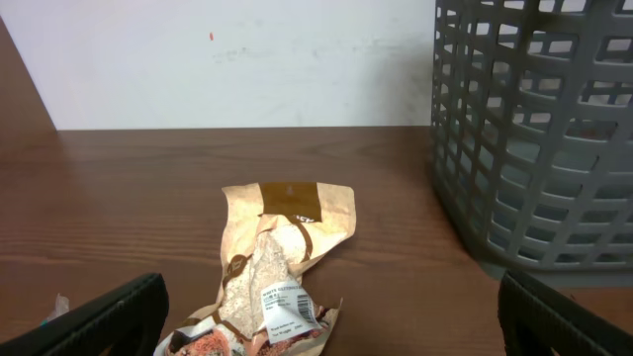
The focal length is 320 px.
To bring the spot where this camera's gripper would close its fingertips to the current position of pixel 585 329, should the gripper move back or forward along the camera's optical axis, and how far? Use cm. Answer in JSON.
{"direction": "back", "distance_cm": 3.8}

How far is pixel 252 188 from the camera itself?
0.352 m

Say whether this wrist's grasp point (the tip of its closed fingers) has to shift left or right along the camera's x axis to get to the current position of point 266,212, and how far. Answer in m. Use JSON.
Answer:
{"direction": "left", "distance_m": 0.055}

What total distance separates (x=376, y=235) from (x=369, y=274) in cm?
5.8

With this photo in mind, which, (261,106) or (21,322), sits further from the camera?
(261,106)

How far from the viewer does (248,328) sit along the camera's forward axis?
24.0 cm

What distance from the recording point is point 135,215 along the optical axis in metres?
0.404

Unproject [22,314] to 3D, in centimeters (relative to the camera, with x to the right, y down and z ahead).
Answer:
(-26.3, 12.1, 28.3)

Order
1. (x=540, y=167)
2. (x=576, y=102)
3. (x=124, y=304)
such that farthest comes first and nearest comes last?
1. (x=540, y=167)
2. (x=576, y=102)
3. (x=124, y=304)

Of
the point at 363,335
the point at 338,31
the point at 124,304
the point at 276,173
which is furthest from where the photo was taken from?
the point at 338,31

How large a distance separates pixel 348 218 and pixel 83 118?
61.7 centimetres

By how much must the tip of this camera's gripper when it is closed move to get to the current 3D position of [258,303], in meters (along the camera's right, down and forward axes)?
(-0.045, 0.061, 0.150)

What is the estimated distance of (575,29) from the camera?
0.548ft

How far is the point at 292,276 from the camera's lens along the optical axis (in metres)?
0.266

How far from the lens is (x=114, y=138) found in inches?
23.94

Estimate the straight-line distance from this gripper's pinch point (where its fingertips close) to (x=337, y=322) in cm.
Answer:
19.5

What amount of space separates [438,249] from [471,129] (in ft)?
0.429

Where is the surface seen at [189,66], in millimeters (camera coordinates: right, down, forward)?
(-232, -202, 575)

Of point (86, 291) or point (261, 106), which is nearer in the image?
point (86, 291)

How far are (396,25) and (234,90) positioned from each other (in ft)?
0.997

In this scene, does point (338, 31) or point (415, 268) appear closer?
point (415, 268)

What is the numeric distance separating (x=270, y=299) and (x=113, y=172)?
39.7cm

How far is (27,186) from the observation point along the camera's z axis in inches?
18.50

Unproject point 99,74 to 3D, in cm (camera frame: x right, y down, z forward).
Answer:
(-40.7, -19.4, 59.1)

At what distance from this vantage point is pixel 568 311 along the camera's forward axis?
0.205ft

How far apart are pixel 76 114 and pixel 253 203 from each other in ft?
1.719

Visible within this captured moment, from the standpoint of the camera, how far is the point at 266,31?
1.766 feet
